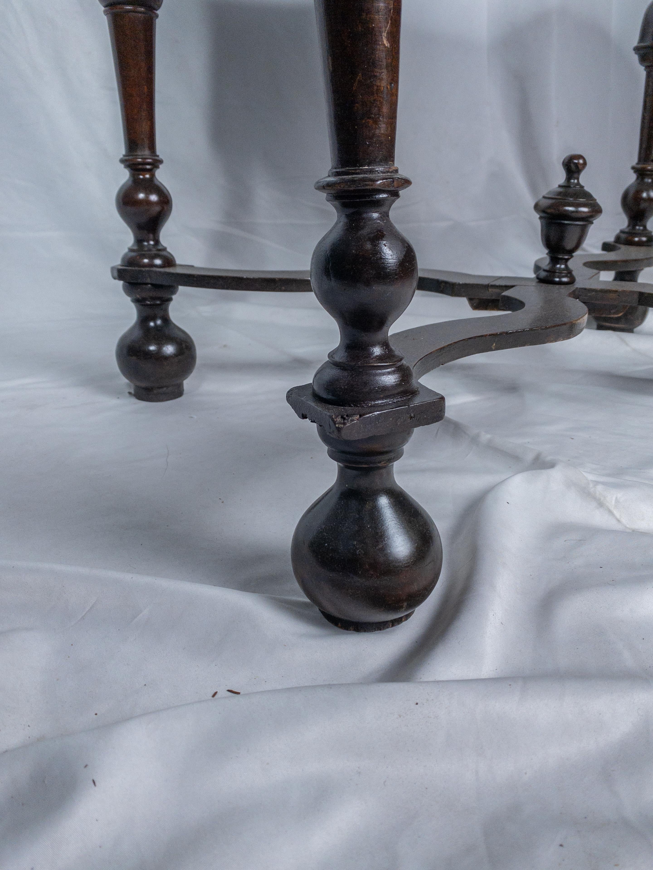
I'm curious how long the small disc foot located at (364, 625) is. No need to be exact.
Roughly 2 inches at its longest.
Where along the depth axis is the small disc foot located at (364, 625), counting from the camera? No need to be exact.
Maybe 32 inches.
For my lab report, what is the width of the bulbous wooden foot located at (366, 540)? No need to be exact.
It measures about 3 inches.
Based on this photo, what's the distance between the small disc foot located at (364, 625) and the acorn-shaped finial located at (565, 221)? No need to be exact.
Just about 20 inches.
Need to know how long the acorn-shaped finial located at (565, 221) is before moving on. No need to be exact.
Probably 5 inches.
